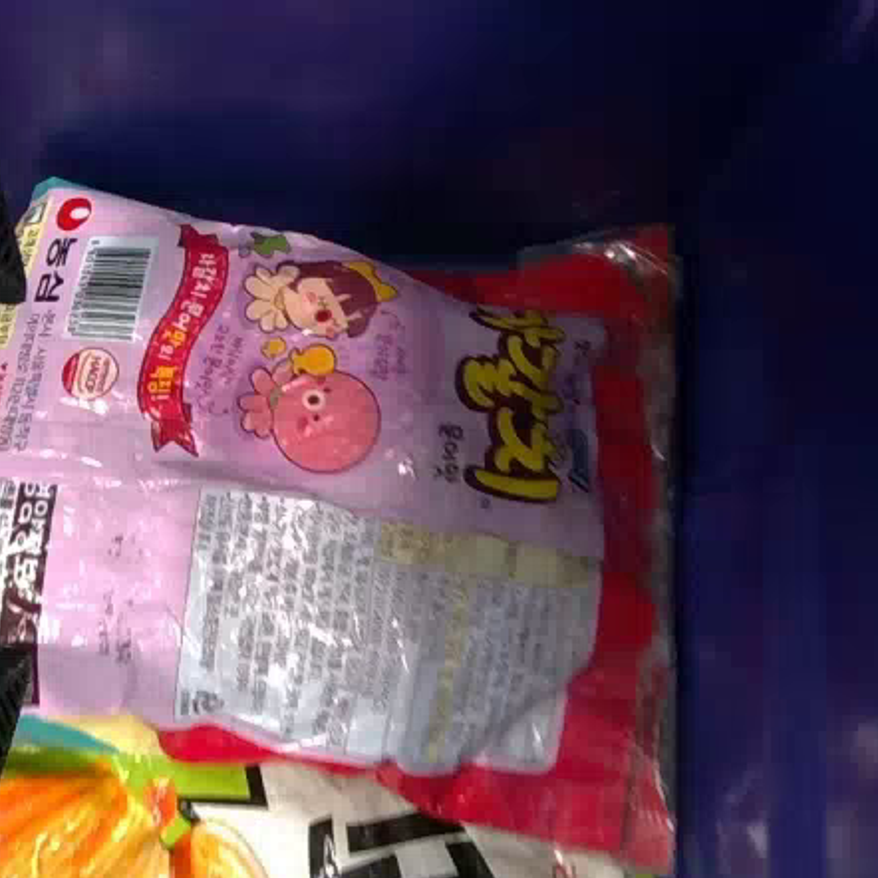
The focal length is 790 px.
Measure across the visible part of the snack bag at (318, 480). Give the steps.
Real span ≈ 13.7 cm
Endpoints: (258, 748), (369, 258)
Apparent span = sqrt((369 - 258)^2 + (748 - 258)^2) = 502 px
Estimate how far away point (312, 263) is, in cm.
22.0
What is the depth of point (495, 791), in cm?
20.6
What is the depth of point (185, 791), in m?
0.214
